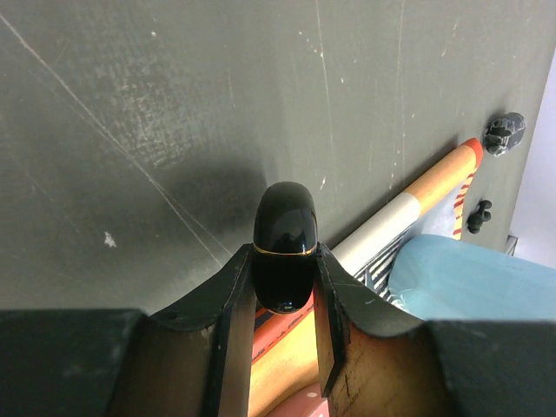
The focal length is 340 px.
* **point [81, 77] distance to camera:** 3.8in
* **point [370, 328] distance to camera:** 2.6in
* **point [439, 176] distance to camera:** 10.4in
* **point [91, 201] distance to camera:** 4.3in
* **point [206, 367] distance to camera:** 2.4in
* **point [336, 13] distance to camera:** 6.2in
